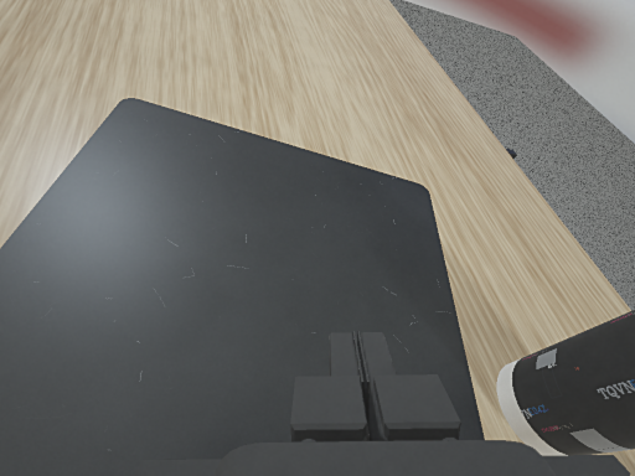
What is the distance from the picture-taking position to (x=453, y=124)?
47.9 centimetres

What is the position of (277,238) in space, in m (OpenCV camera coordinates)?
(-0.031, 0.000, 0.261)

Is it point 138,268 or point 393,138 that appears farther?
point 393,138

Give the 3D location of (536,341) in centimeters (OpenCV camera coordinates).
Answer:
(18.1, 8.6, 28.2)

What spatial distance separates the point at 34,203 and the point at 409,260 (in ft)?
0.898

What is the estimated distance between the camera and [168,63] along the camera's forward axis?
35.4 centimetres

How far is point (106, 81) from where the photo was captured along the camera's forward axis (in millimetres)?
308

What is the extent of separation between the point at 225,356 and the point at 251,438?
0.045m

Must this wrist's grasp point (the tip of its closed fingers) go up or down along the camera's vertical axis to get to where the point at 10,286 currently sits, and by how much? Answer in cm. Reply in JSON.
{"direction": "up", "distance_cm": 2.1}

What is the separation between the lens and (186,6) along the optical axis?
0.441 meters

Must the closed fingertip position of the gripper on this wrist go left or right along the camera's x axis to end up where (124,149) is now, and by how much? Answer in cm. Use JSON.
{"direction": "left", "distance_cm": 16.7}

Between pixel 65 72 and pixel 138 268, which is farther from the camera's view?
pixel 65 72

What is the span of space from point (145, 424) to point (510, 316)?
0.912ft

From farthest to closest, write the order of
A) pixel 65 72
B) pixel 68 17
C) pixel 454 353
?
pixel 68 17 → pixel 65 72 → pixel 454 353

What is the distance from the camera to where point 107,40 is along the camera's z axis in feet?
1.132

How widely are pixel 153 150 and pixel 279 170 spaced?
105 millimetres

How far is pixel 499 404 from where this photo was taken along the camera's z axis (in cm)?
23.5

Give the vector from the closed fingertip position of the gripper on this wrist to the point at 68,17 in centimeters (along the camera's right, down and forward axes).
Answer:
(-27.0, -27.3, 20.8)

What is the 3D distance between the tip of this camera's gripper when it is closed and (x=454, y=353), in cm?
14.3

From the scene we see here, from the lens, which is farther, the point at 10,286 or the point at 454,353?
the point at 454,353

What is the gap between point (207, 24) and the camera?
43.1 cm

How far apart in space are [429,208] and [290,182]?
5.70 inches

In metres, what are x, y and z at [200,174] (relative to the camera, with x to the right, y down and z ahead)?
(-0.095, -0.052, 0.276)

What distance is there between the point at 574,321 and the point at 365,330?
0.215 metres

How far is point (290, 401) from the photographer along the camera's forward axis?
19.4 cm

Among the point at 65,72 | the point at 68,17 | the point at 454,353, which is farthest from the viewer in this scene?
the point at 68,17

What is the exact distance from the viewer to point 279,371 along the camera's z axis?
202 mm
